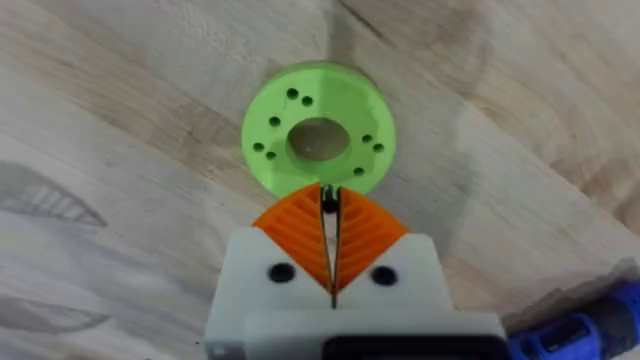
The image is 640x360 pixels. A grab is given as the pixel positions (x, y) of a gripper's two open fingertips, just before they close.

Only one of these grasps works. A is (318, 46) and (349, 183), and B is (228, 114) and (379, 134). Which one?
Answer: A

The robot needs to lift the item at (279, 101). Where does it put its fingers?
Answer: [[297, 44], [319, 184]]

